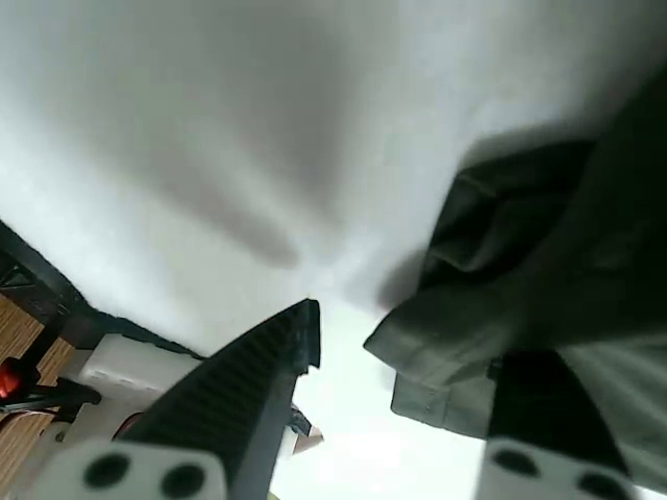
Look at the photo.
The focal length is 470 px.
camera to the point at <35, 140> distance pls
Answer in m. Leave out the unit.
0.112
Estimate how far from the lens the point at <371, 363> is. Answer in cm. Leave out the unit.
15.0
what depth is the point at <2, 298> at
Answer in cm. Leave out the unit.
18.8
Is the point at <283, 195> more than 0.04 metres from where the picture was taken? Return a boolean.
True
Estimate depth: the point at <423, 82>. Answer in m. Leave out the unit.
0.075
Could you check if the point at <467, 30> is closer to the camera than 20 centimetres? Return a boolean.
True
